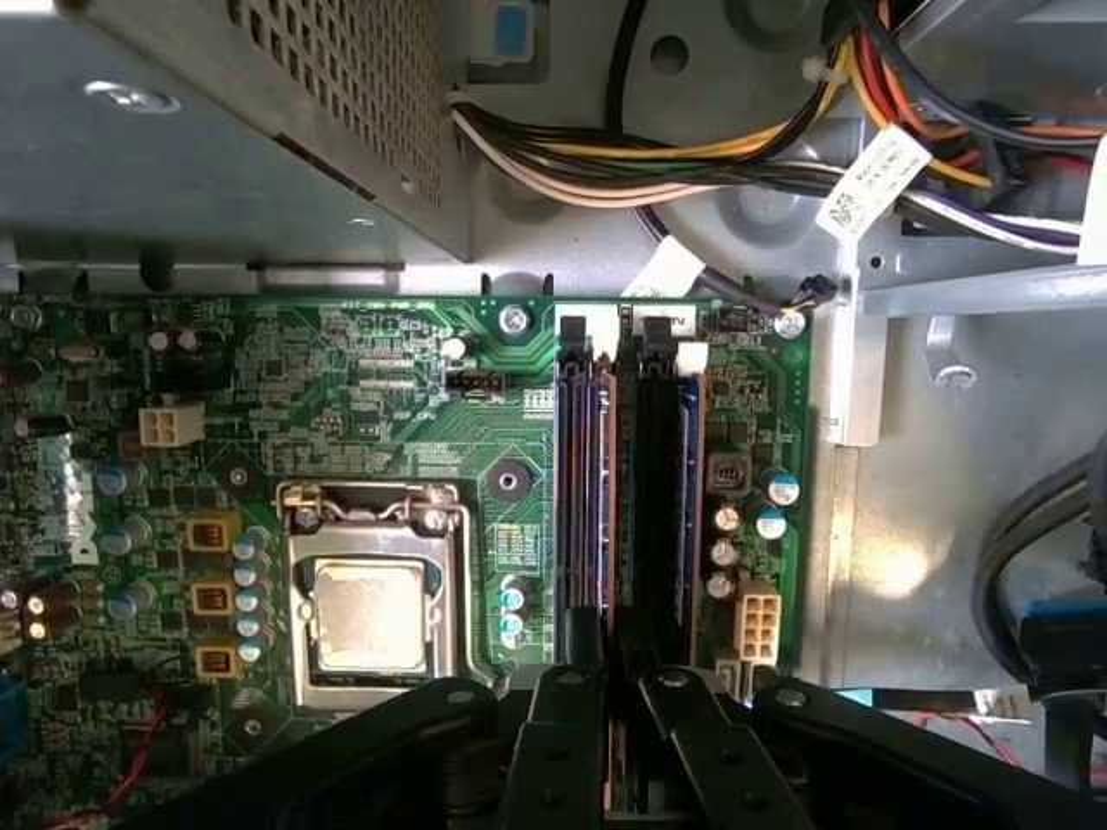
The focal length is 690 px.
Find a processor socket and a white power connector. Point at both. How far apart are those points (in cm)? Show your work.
Processor socket: at (369, 618), depth ≈ 18.9 cm
White power connector: at (755, 623), depth ≈ 18.0 cm
Offset across the image ≈ 10.4 cm
Depth offset = 18.9 - 18.0 = 0.9 cm
Distance = sqrt(offset across the image^2 + depth offset^2) = sqrt(10.4^2 + 0.9^2) = 10.4 cm
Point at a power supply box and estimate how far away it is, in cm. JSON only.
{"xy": [225, 121], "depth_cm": 5.9}
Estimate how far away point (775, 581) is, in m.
0.190
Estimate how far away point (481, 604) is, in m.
0.193
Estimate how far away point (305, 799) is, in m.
0.077
